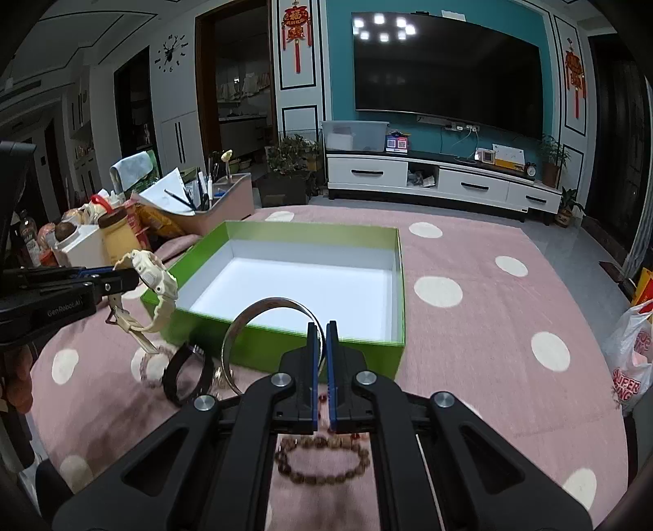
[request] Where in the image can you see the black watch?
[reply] <184, 376>
